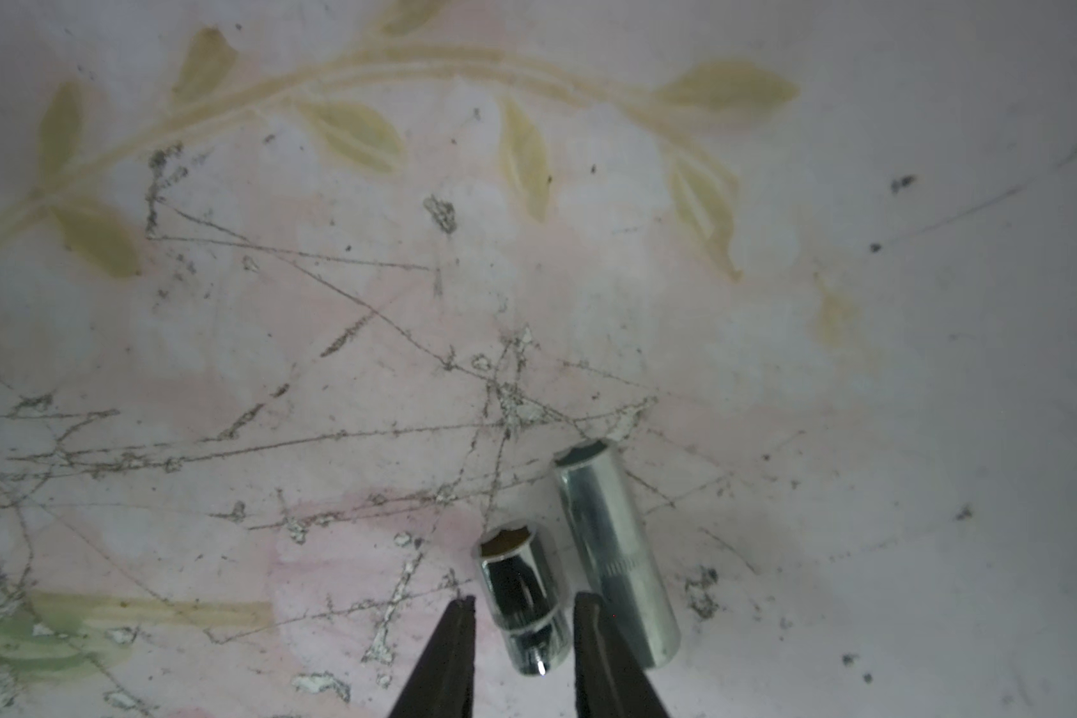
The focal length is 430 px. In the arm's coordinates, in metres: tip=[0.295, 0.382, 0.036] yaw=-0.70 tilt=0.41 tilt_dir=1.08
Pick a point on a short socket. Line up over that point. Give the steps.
Short socket: pixel (520, 598)
Going straight down, the gripper lands at: (523, 607)
Offset right in the image ≈ -0.001 m
Offset up in the image ≈ 0.002 m
Image right, in the arm's axes = (cos(yaw), sin(yaw)) = (cos(-0.70), sin(-0.70)) = (0.765, -0.644)
Image up, in the arm's axes = (-sin(yaw), cos(yaw)) = (0.644, 0.765)
Move = offset right × image right + offset up × image up = -0.001 × (0.765, -0.644) + 0.002 × (0.644, 0.765) = (0.001, 0.002) m
Target = tip + move = (0.295, 0.382) + (0.001, 0.002) = (0.296, 0.384) m
Length of the move = √(0.001² + 0.002²) = 0.002 m
Lined up before the move (within 0.02 m)? 0.002 < 0.02, so yes
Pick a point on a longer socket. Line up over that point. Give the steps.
Longer socket: pixel (616, 558)
Going straight down, the gripper lands at: (523, 607)
Offset right in the image ≈ 0.021 m
Offset up in the image ≈ 0.012 m
Image right, in the arm's axes = (cos(yaw), sin(yaw)) = (cos(-0.70), sin(-0.70)) = (0.765, -0.644)
Image up, in the arm's axes = (-sin(yaw), cos(yaw)) = (0.644, 0.765)
Move = offset right × image right + offset up × image up = 0.021 × (0.765, -0.644) + 0.012 × (0.644, 0.765) = (0.024, -0.004) m
Target = tip + move = (0.295, 0.382) + (0.024, -0.004) = (0.319, 0.378) m
Length of the move = √(0.024² + (-0.004)²) = 0.024 m
Lined up before the move (within 0.02 m)? 0.024 ≥ 0.02, so no
